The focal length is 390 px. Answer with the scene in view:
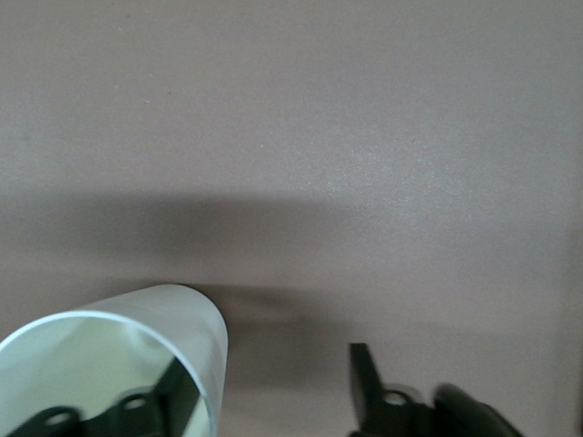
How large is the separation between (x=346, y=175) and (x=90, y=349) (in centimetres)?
14.3

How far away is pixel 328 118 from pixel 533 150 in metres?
0.104

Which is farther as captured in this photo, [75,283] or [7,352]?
[75,283]

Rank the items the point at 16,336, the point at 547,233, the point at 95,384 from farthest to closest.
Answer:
1. the point at 547,233
2. the point at 95,384
3. the point at 16,336

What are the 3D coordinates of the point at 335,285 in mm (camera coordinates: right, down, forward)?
(22, 34, 194)

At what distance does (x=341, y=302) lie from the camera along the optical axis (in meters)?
0.195

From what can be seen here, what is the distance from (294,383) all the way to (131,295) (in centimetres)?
9.4

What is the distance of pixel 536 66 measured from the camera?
188 mm

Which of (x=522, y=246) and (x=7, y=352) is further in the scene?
(x=522, y=246)

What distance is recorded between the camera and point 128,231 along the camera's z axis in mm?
194

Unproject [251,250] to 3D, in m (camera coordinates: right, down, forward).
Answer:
(-0.020, 0.016, 0.194)

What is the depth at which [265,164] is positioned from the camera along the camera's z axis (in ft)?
0.630

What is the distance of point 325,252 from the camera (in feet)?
0.636

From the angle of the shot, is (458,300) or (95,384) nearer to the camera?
(95,384)

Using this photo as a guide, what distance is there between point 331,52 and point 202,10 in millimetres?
67

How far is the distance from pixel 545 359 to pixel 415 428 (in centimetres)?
13.3

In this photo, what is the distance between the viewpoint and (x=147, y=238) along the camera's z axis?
194mm

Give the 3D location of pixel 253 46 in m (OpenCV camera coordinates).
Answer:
(-0.019, -0.085, 0.189)

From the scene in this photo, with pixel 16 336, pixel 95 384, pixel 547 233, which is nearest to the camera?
pixel 16 336

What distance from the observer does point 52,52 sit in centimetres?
19.0

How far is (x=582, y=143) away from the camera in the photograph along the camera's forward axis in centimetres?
19.0

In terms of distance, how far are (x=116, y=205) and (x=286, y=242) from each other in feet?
0.285

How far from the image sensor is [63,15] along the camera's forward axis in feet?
0.621
